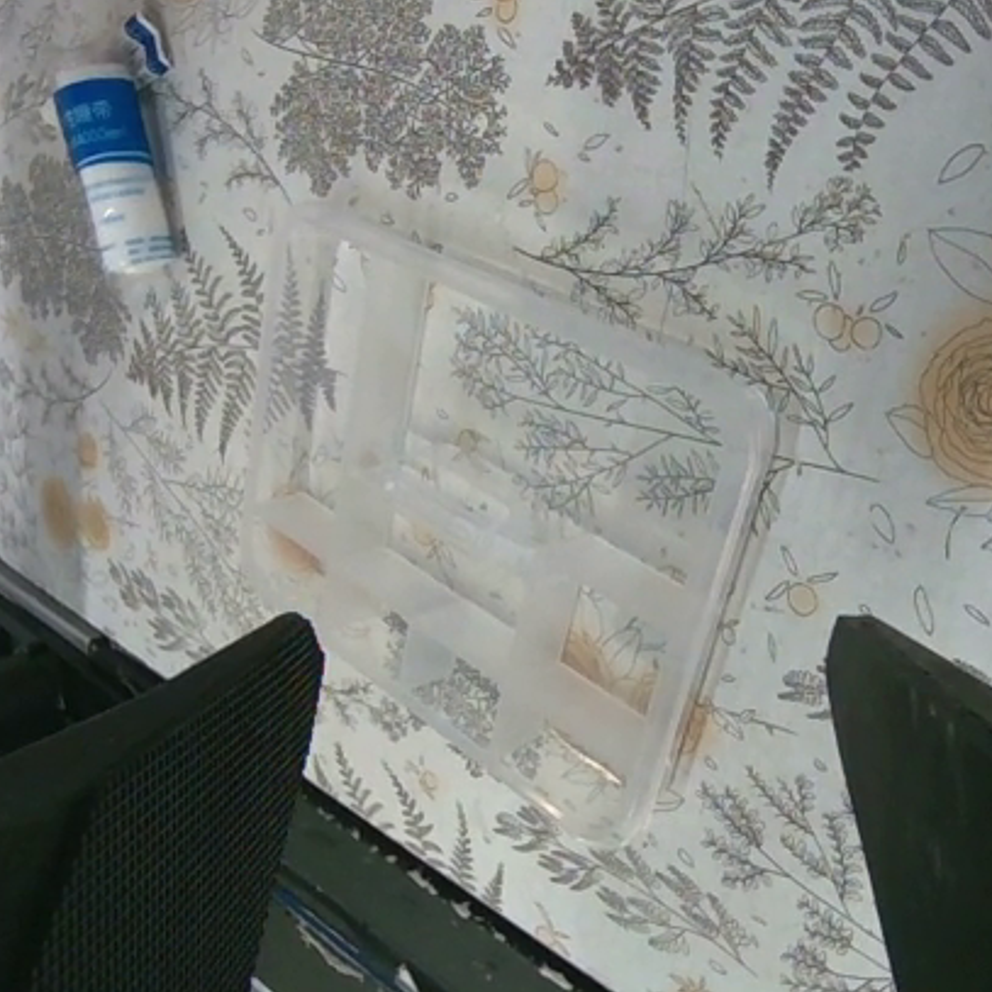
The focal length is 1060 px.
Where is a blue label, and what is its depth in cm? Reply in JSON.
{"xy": [101, 101], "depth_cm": 42.6}
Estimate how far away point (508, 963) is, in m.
0.404
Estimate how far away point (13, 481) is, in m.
0.607
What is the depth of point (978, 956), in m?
0.092
